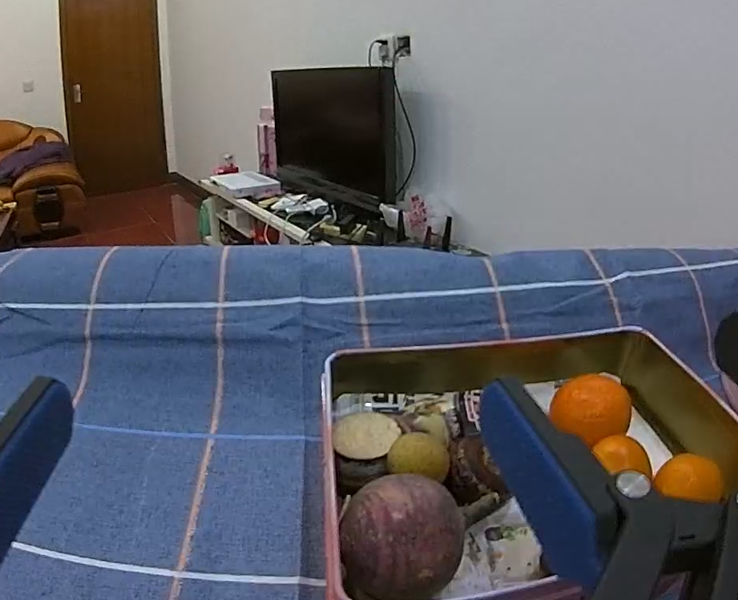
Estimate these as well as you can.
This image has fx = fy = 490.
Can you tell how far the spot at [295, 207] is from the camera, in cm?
179.6 cm from the camera.
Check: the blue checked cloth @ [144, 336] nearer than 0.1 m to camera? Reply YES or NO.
NO
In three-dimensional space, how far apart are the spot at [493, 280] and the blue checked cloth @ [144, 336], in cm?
Roughly 22.9 cm in a straight line.
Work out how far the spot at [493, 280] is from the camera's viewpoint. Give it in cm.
I'd estimate 32.2 cm.
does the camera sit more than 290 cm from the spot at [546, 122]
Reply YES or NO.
NO
